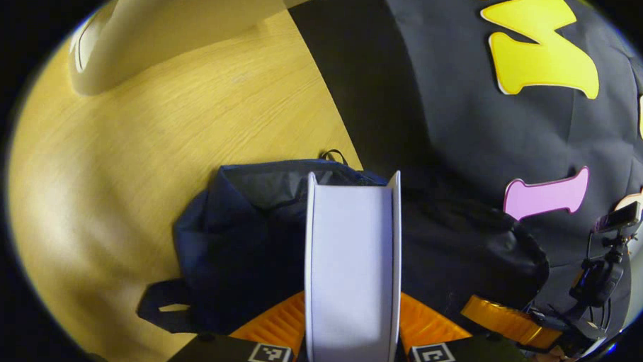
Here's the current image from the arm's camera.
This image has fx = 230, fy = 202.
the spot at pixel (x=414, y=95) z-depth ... 34.8 cm.
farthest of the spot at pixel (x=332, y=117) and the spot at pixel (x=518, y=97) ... The spot at pixel (x=332, y=117).
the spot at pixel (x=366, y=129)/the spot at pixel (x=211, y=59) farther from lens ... The spot at pixel (x=366, y=129).
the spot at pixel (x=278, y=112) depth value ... 33.7 cm.
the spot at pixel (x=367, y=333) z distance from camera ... 8.0 cm.
